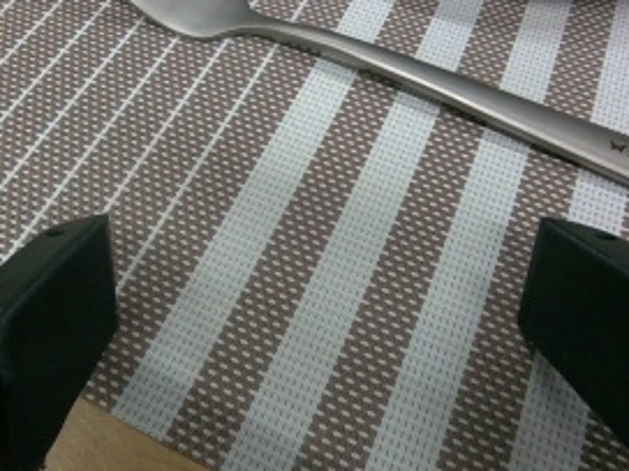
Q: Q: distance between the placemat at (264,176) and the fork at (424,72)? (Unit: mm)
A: approx 48 mm
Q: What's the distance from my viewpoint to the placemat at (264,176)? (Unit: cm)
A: 11.5 cm, roughly.
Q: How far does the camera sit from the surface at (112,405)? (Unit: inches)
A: Depth: 3.6 in.
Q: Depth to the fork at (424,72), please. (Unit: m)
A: Maybe 0.126 m.
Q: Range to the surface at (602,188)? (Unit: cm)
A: The camera is 11.9 cm from the surface at (602,188).
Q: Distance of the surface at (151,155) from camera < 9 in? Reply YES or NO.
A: YES
